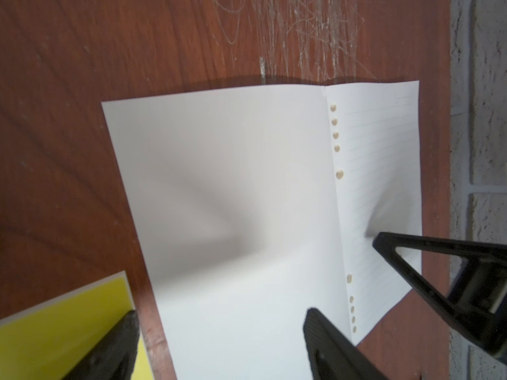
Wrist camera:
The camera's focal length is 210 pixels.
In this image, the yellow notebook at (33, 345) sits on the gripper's left.
